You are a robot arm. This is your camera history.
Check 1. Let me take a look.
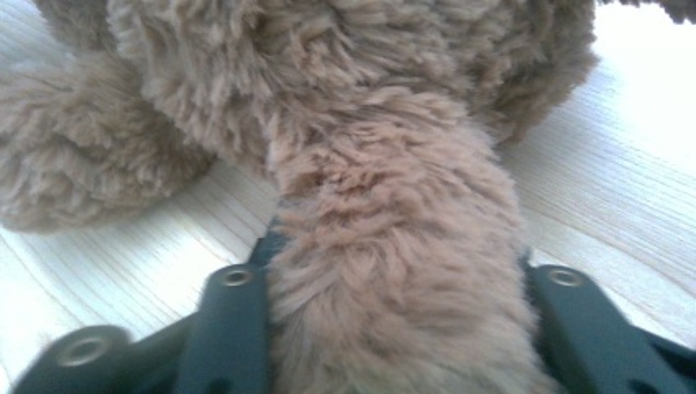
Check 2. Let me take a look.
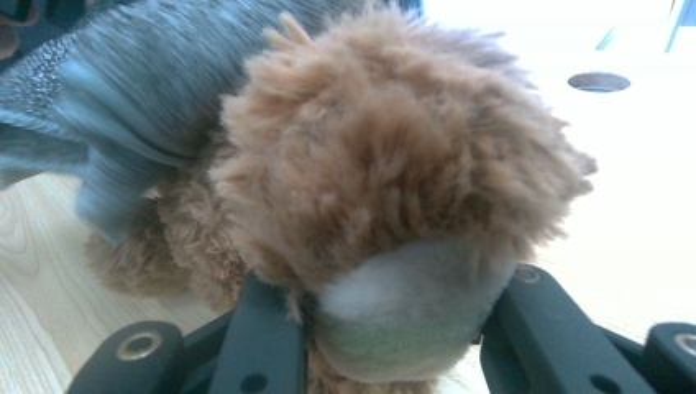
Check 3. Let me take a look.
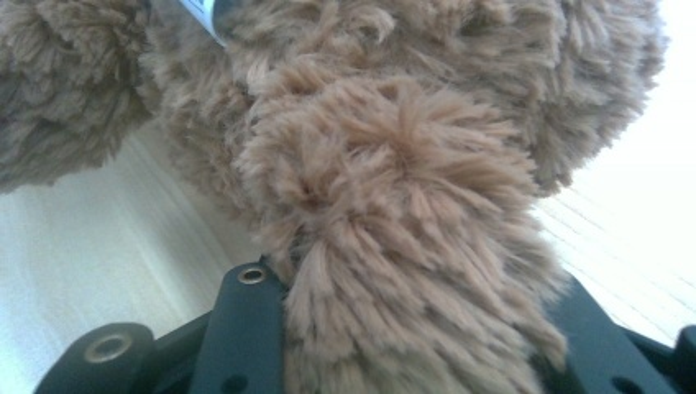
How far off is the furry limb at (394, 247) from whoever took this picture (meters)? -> Estimated at 0.064 metres.
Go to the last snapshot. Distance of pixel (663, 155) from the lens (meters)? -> Roughly 0.191 metres from the viewpoint.
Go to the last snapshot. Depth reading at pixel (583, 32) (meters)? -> Somewhere near 0.074 metres.
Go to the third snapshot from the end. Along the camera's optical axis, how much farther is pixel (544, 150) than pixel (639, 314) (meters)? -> 0.032 metres more distance.
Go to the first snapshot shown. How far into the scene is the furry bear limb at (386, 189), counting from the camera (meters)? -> Around 0.075 metres.
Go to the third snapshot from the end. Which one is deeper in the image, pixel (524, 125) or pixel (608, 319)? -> It would be pixel (524, 125).
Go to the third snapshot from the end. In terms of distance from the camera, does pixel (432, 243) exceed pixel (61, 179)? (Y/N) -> N
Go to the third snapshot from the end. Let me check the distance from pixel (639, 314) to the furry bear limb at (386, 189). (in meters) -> Estimated: 0.088 metres.
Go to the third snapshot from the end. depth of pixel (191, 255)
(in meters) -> Close to 0.130 metres.
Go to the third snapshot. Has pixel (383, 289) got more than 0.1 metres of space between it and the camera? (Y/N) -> N
